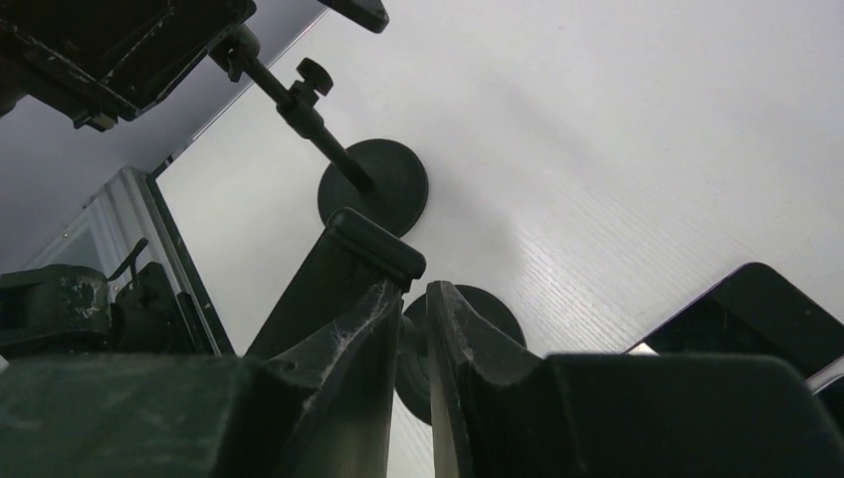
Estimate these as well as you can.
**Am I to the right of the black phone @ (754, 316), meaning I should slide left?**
Nope

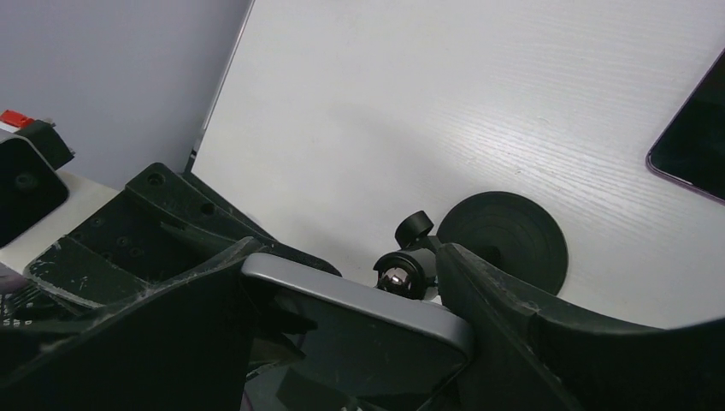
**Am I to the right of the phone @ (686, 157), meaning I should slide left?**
Nope

